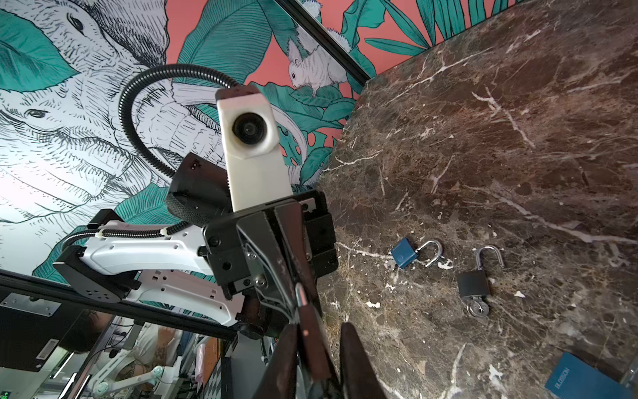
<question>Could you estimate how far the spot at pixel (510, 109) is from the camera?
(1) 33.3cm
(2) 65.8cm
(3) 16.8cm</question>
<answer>1</answer>
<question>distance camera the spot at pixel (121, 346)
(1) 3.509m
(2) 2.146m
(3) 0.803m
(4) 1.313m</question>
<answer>3</answer>
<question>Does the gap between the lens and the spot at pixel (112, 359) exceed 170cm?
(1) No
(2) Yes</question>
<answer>1</answer>
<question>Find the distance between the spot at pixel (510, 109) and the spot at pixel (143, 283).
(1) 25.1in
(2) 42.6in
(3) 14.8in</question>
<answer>1</answer>
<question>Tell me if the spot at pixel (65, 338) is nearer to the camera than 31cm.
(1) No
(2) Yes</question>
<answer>1</answer>
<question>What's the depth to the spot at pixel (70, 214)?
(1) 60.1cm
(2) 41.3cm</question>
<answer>1</answer>
